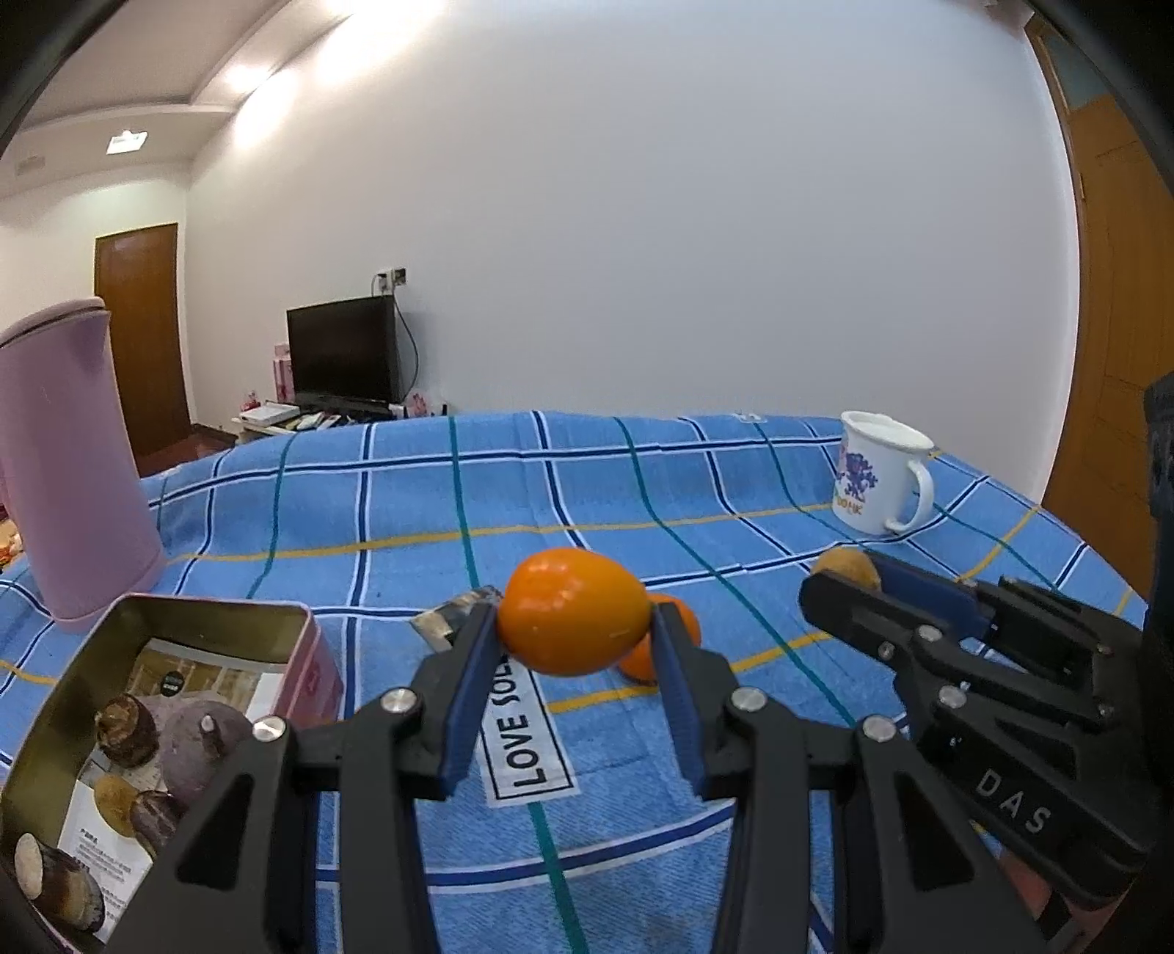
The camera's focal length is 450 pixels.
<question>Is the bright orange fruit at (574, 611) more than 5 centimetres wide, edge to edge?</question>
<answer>No</answer>
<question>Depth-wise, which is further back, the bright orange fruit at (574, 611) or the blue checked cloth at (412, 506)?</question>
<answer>The blue checked cloth</answer>
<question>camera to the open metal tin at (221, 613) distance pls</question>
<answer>Approximately 17.4 centimetres</answer>
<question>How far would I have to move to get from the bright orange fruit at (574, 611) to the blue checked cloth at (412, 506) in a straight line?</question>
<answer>Approximately 26.0 centimetres</answer>
